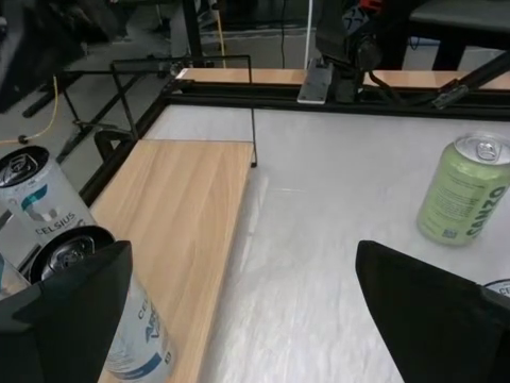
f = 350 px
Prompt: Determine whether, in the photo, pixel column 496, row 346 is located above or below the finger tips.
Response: Below.

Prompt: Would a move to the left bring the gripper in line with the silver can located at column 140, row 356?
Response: Yes.

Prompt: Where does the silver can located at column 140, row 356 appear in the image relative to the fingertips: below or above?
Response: Below.

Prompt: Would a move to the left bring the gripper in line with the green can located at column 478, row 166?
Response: No.

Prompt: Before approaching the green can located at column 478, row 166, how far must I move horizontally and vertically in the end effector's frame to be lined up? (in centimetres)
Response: 24.8 centimetres to the right / 3.1 centimetres down.

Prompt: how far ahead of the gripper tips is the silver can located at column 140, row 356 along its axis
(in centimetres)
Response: 10.0 centimetres.

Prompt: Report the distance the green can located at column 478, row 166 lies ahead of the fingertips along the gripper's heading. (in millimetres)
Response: 222 millimetres.

